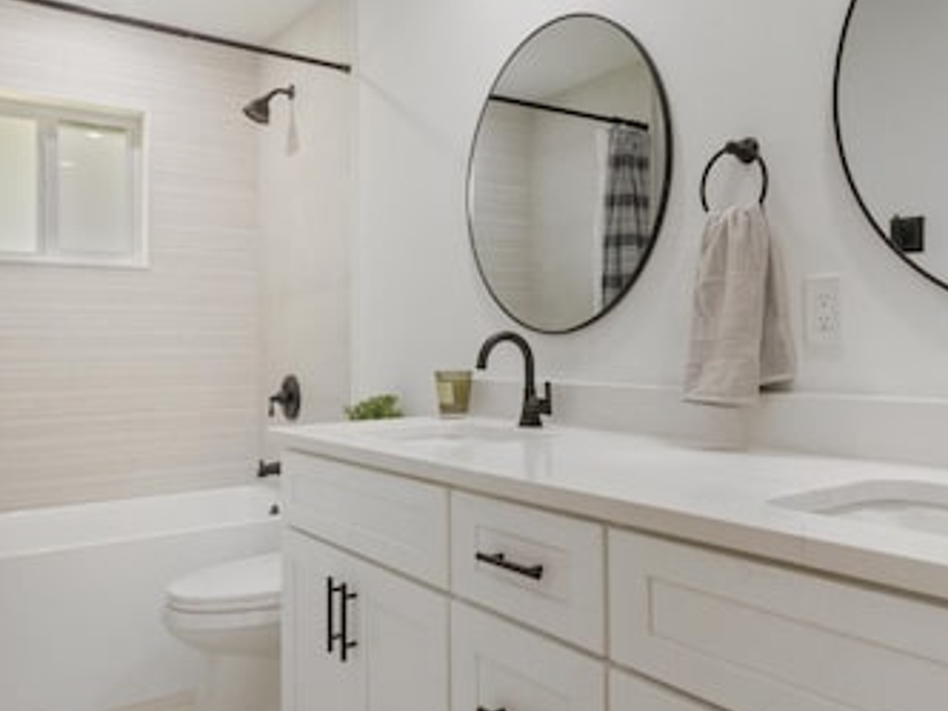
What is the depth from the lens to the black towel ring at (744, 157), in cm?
166.8
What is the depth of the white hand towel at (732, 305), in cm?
159.1
